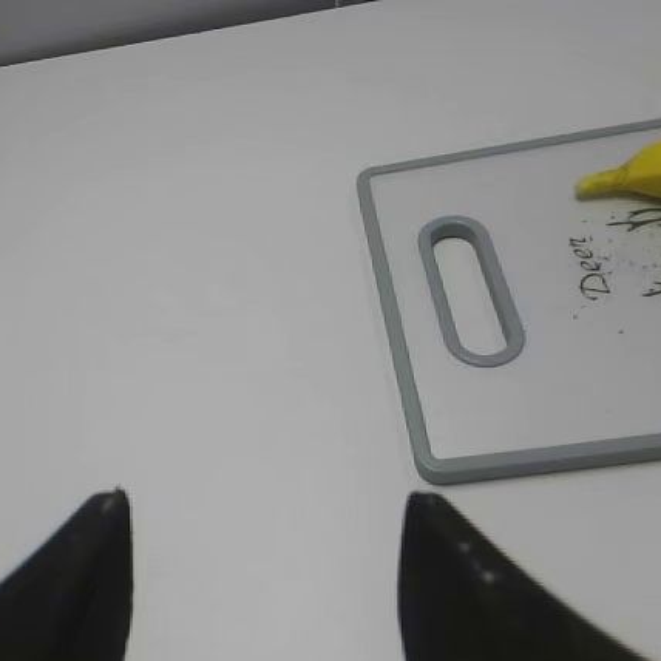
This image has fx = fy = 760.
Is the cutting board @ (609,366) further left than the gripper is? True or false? false
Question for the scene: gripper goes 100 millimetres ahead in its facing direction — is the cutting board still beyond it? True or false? true
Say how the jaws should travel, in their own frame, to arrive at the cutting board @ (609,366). 174 millimetres to the right, 69 millimetres down and 252 millimetres forward
